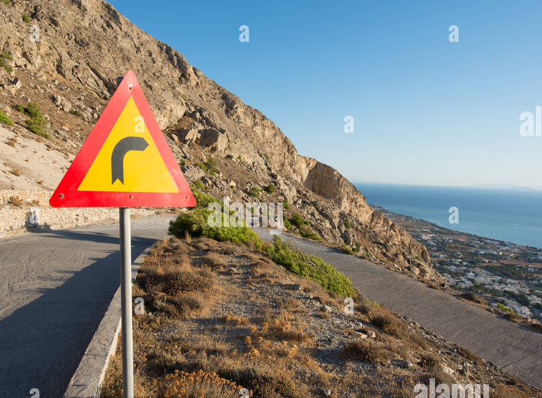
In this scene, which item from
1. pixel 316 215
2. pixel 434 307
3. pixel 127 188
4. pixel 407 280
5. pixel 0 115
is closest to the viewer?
pixel 127 188

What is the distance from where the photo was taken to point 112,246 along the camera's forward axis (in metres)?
11.8

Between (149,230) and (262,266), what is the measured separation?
942 centimetres

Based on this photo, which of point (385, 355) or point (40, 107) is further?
point (40, 107)

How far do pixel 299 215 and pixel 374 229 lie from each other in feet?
43.6

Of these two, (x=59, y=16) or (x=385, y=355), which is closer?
(x=385, y=355)

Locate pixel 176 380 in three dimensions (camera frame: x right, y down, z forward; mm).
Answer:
(-964, 1837, 3317)

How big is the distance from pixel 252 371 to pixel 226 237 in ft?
28.8

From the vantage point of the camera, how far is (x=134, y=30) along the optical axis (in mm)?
54233

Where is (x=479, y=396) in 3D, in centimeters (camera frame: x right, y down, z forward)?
(285, 275, 480)

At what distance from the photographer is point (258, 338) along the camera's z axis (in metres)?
5.13

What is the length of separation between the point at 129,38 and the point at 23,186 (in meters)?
42.5

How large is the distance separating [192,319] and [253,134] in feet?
171

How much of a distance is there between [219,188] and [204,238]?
2128cm

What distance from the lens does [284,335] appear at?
5380 millimetres

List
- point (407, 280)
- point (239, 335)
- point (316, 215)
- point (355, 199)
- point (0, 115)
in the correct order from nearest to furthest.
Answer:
point (239, 335) < point (407, 280) < point (0, 115) < point (316, 215) < point (355, 199)

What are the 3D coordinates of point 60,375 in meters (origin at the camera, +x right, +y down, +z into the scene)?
(-2.34, 1.95, 3.54)

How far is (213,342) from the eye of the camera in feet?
15.6

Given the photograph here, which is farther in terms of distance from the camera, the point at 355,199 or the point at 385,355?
the point at 355,199

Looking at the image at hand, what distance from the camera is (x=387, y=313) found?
9.14m

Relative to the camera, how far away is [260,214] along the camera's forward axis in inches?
1323

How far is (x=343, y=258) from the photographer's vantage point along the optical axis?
2124cm

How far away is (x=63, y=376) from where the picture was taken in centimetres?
352
